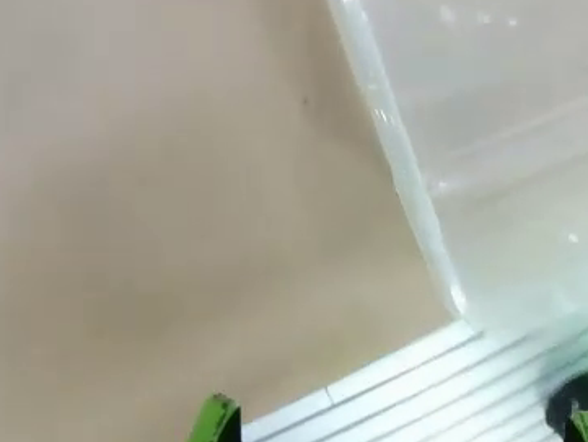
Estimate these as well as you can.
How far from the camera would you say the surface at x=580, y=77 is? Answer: About 305mm
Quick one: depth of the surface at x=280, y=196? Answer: About 298mm
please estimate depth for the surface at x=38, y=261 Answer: About 285mm
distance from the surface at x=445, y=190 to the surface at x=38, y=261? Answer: About 218mm
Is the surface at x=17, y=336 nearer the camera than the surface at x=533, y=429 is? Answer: Yes
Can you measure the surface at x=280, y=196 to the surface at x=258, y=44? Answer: About 76mm
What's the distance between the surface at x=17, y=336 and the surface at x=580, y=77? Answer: About 346mm
